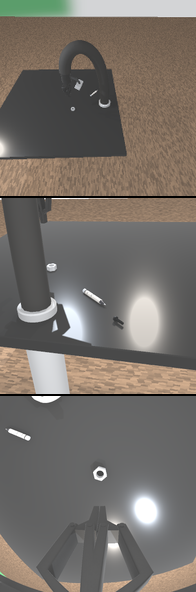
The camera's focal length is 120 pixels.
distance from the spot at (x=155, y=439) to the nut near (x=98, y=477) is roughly 14.9 cm
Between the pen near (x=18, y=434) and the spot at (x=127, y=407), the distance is 25.4 cm.
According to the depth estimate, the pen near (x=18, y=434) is 21.9 cm from the camera.
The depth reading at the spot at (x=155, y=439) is 21.2 cm.
